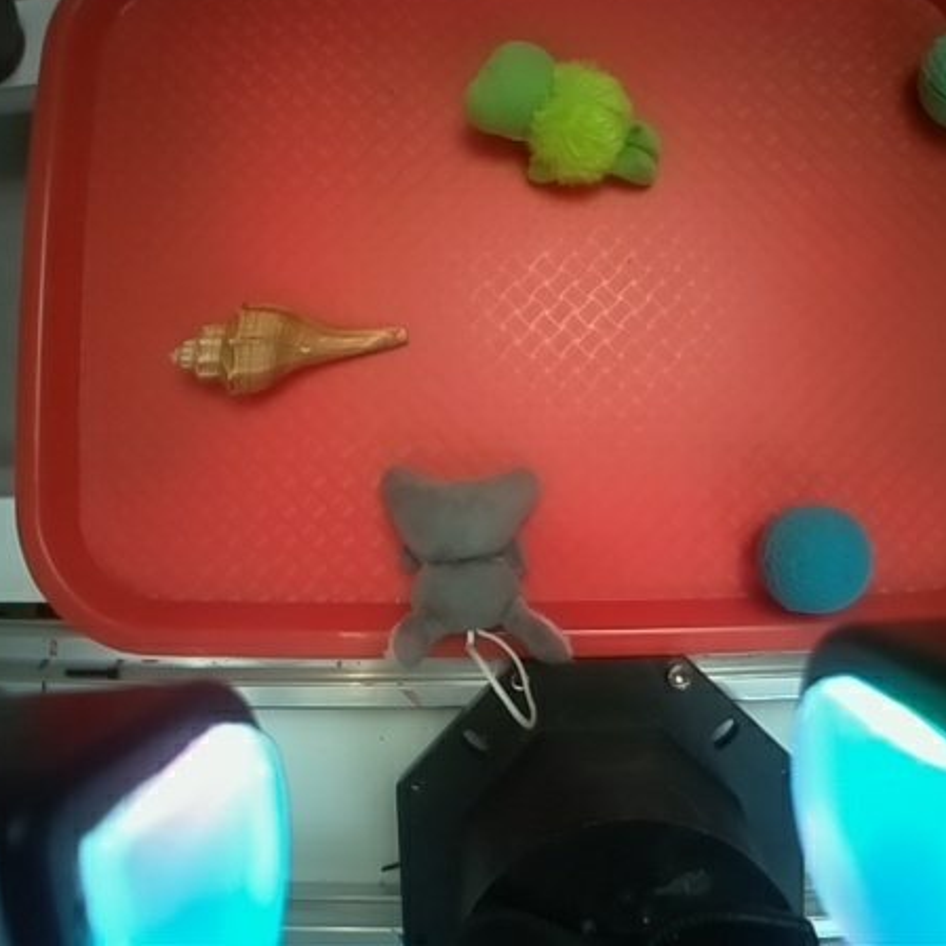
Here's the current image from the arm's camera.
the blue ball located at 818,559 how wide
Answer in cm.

3.9 centimetres

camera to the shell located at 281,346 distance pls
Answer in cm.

24.9 centimetres

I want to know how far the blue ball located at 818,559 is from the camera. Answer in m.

0.237 metres

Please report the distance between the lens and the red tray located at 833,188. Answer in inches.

10.4 inches

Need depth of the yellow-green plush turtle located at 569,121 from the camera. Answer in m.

0.243 metres

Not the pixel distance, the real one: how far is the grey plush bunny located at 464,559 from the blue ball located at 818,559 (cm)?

12.2 centimetres

